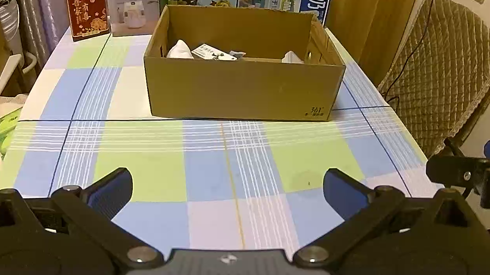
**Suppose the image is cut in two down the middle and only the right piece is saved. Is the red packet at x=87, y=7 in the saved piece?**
no

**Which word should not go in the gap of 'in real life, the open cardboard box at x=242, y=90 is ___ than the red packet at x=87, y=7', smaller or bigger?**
smaller

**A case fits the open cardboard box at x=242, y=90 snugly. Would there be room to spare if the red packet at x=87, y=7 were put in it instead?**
yes

